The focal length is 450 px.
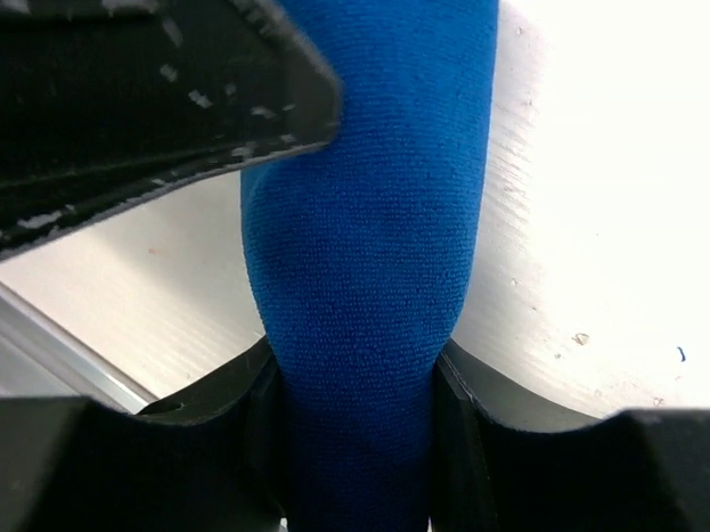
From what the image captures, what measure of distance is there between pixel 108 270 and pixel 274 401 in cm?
13.1

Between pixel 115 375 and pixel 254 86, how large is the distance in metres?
0.17

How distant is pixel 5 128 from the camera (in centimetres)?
5.1

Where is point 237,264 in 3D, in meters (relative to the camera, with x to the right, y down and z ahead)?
(-0.047, 0.000, 0.180)

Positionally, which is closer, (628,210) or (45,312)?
(628,210)

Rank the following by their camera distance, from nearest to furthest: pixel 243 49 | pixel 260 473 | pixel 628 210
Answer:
1. pixel 243 49
2. pixel 260 473
3. pixel 628 210

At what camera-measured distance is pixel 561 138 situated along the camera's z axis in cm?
14.8

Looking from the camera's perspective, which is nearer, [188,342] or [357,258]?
[357,258]

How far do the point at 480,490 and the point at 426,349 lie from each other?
3.6 cm

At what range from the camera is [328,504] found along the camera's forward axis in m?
0.10

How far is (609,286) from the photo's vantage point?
14.7 cm

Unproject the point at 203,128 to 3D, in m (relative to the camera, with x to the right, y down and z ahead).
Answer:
(-0.022, -0.020, 0.066)

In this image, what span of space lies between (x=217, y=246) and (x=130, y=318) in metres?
0.05

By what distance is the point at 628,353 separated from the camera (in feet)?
0.48

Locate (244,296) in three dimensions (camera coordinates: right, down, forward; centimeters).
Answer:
(-4.4, 1.2, 18.0)

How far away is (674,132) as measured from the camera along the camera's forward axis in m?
0.14

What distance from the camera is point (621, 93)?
5.60 inches

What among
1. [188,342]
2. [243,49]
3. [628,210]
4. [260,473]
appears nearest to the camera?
[243,49]

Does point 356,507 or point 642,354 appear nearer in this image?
point 356,507

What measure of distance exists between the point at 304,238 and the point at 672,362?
130 millimetres

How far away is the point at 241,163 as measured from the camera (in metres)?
0.07

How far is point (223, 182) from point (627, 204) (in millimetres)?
146

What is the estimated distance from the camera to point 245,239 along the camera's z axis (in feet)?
0.36
